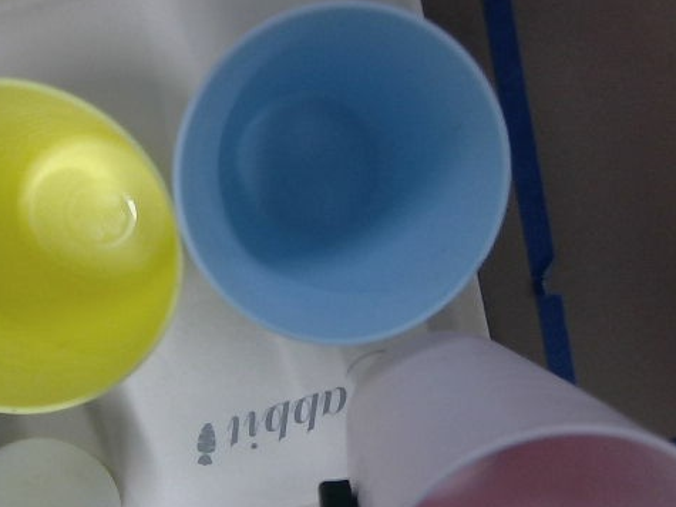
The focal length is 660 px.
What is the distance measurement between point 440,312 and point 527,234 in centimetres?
4.3

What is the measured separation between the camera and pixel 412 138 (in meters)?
0.200

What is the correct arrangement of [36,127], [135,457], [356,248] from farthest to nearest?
[135,457], [356,248], [36,127]

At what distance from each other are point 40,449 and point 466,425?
169mm

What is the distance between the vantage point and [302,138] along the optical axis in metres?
0.227

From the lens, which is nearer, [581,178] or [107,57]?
[107,57]

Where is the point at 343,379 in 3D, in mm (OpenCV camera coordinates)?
(2, 47, 247)

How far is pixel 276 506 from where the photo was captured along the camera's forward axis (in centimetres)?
25.4

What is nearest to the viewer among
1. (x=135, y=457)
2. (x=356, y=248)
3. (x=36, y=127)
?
(x=36, y=127)

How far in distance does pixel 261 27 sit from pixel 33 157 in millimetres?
112

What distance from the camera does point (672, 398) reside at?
26.8 centimetres

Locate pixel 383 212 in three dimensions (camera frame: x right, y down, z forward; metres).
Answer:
(0.015, -0.013, 0.218)

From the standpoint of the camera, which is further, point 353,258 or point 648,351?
point 648,351

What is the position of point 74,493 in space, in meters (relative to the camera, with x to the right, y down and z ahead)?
(-0.086, 0.079, 0.209)

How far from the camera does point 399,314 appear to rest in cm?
16.4

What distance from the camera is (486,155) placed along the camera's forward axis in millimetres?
159

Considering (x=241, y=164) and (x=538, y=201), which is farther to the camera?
(x=538, y=201)

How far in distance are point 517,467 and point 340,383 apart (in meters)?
0.085

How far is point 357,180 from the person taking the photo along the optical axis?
231mm

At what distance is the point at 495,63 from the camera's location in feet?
0.771

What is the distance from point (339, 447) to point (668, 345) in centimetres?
13.5

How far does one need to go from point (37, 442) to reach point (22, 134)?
11.4 centimetres

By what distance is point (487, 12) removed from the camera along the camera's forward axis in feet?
0.759
